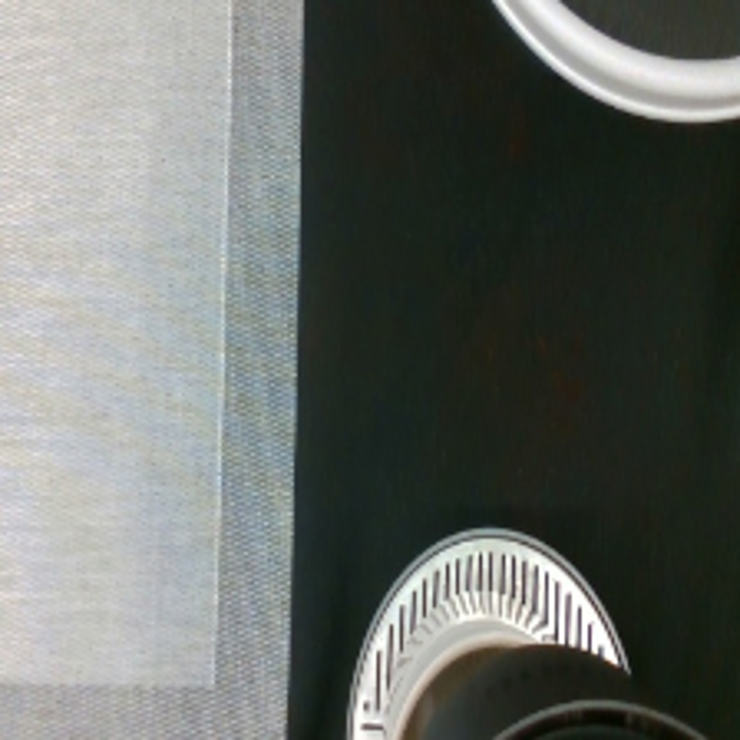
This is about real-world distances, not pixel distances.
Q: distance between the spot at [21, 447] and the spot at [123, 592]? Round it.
Around 8 cm.
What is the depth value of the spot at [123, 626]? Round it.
I'd say 45 cm.
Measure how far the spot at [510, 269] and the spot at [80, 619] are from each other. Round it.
Roughly 27 cm.
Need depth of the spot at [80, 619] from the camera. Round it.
Estimated at 46 cm.
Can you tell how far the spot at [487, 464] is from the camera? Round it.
The depth is 45 cm.
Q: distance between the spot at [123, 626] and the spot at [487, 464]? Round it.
About 21 cm apart.
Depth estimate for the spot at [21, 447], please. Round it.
I'd estimate 46 cm.
